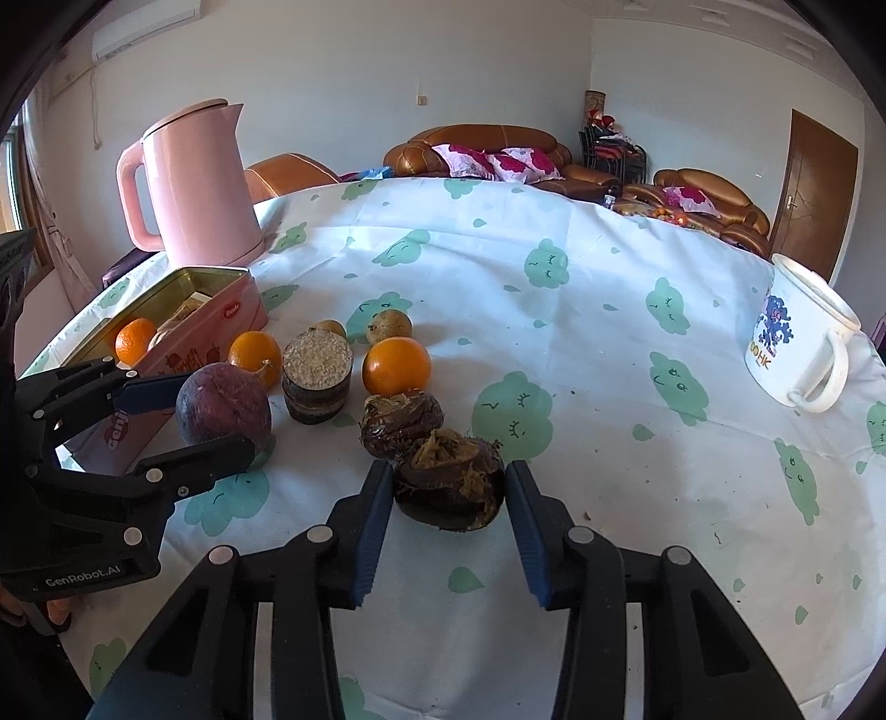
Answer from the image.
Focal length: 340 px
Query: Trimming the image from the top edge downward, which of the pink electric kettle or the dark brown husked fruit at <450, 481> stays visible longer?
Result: The dark brown husked fruit.
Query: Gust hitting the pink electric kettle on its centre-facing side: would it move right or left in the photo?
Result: Left.
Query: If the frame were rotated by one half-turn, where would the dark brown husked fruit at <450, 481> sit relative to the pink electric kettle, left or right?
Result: Left.
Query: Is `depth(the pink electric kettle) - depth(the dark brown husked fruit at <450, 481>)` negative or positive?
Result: Positive.
